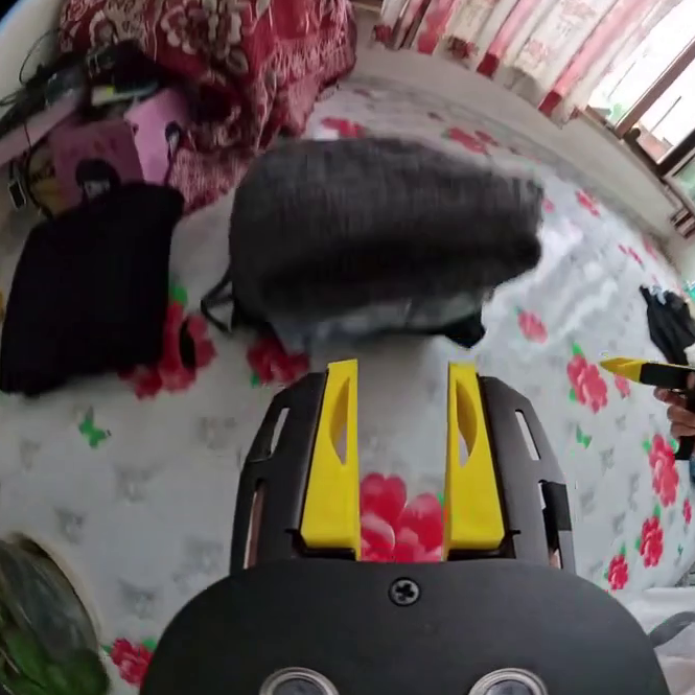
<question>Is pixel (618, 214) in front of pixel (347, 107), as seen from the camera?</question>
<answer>no</answer>
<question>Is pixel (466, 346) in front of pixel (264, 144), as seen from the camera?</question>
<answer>yes</answer>
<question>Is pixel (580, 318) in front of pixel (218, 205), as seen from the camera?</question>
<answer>no</answer>
